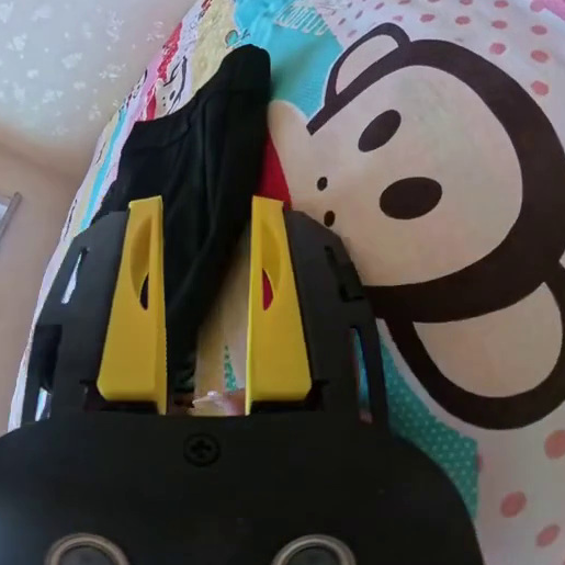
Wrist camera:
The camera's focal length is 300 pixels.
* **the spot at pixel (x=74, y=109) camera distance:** 99.0 cm
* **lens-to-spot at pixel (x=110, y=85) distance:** 92.8 cm
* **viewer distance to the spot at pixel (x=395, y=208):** 13.5 cm
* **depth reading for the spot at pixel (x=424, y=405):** 10.5 cm
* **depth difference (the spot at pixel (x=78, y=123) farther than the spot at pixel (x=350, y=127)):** 89.8 cm
